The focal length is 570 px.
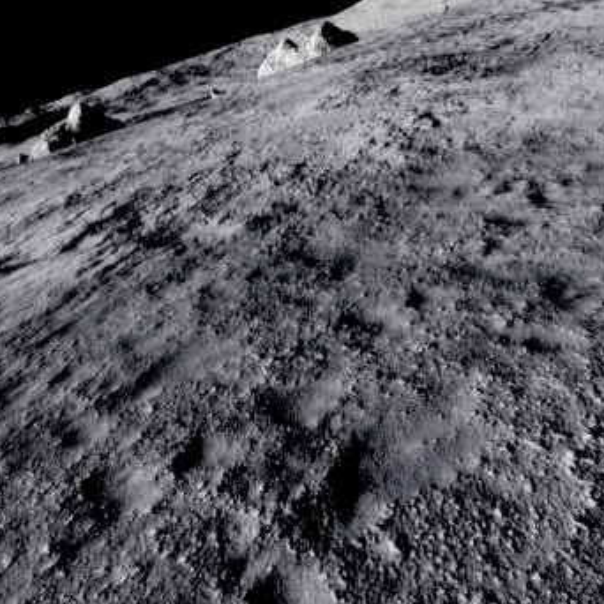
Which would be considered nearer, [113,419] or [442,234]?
[113,419]

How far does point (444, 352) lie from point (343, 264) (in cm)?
432

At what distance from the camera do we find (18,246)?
2304 cm

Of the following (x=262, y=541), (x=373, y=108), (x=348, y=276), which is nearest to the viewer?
(x=262, y=541)

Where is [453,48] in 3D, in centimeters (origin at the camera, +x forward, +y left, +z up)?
(4181, -1121, 1887)

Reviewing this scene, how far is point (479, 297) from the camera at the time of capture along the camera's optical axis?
26.3 feet

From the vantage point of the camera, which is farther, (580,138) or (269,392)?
(580,138)

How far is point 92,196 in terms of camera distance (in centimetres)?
2994

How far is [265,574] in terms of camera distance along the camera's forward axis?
4408 mm

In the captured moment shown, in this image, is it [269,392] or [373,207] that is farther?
[373,207]

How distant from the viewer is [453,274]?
9.04 m

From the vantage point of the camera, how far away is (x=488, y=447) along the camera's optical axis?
16.7 feet

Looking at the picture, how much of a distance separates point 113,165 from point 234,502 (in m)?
39.7

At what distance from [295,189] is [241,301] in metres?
8.33

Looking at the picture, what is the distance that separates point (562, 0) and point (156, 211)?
1803 inches

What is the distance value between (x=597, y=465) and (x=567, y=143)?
1121 centimetres

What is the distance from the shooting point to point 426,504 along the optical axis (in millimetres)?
4658

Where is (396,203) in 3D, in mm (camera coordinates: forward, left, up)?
(13470, -2251, 2350)

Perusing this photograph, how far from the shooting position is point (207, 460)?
19.8 feet

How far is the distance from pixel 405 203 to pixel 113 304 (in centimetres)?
699

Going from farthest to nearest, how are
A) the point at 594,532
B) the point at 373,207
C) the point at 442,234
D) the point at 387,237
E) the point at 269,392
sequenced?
the point at 373,207 > the point at 387,237 > the point at 442,234 > the point at 269,392 > the point at 594,532

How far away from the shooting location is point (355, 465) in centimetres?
533

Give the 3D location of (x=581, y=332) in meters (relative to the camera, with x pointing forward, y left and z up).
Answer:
(6.50, -3.22, -0.35)
